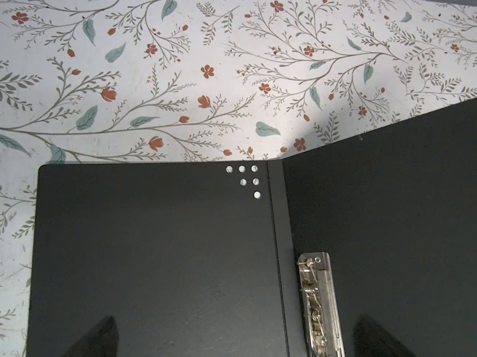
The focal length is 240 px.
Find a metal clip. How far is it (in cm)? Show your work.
Location: (321, 312)
Edges: (303, 314), (337, 309)
Size in pixels = √((337 - 303)² + (314 - 309)²) = 34 px
True size ≈ 3.5 cm
Distance = focal length × true size / size in pixels = 240 × 3.5 / 34 = 24.7 cm
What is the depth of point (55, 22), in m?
0.275
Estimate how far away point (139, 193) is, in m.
0.252
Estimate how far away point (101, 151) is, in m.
0.255
